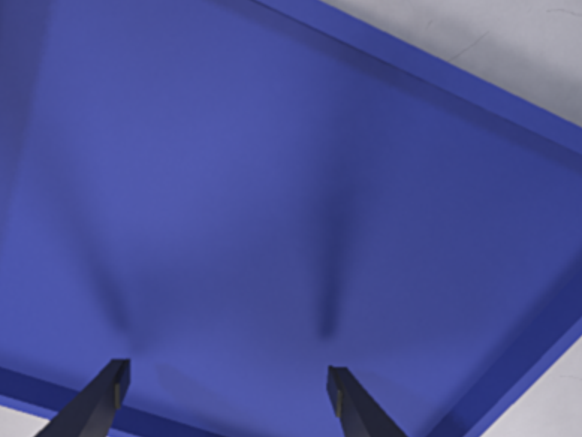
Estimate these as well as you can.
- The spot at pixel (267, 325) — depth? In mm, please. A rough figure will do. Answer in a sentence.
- In this image, the depth of the spot at pixel (267, 325) is roughly 176 mm.
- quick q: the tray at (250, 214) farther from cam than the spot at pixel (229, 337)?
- No.
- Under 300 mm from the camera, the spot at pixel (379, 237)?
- Yes.
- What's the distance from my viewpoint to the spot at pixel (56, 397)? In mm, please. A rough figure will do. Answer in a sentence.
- The depth of the spot at pixel (56, 397) is 173 mm.
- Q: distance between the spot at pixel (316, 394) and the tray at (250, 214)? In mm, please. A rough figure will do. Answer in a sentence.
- The distance from the spot at pixel (316, 394) to the tray at (250, 214) is 96 mm.
